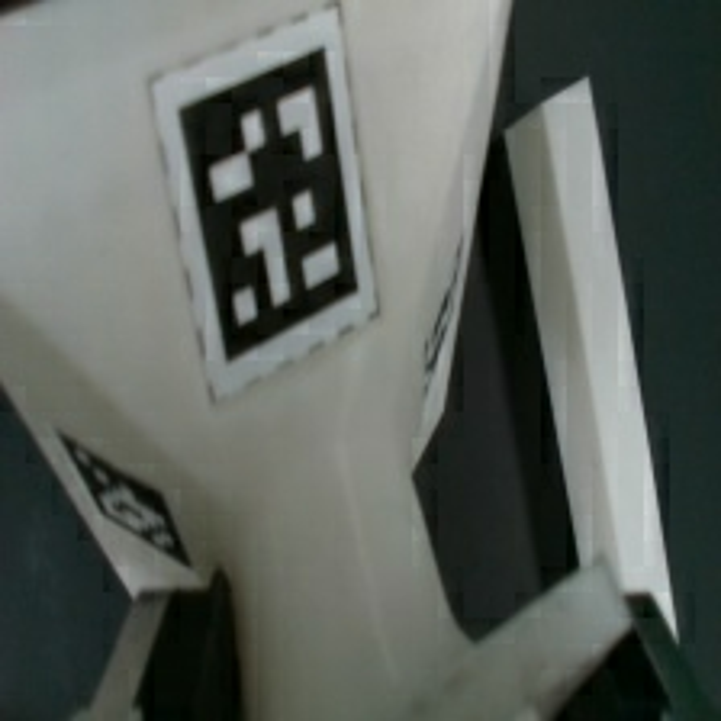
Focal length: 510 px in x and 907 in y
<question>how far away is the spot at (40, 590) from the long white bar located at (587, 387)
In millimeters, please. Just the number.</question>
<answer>207</answer>
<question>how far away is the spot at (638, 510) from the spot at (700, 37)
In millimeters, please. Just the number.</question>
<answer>132</answer>
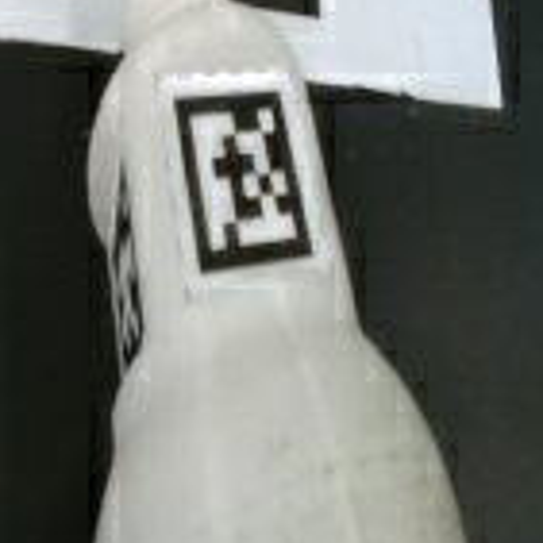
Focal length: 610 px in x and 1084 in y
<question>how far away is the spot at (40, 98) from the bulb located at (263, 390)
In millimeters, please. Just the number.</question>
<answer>86</answer>
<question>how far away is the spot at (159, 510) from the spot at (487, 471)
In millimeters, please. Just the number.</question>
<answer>95</answer>
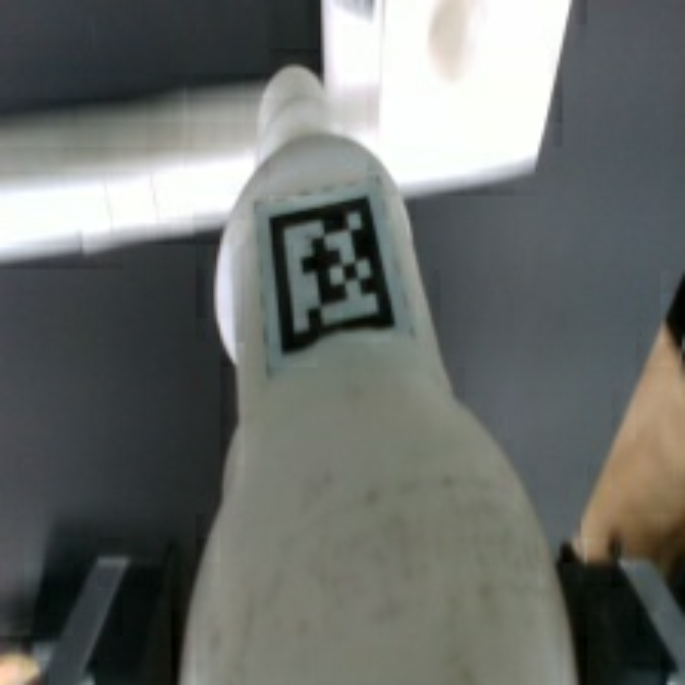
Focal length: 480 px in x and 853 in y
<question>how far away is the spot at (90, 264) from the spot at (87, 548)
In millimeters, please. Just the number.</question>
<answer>159</answer>
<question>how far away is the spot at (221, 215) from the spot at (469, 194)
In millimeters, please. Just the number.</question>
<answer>144</answer>
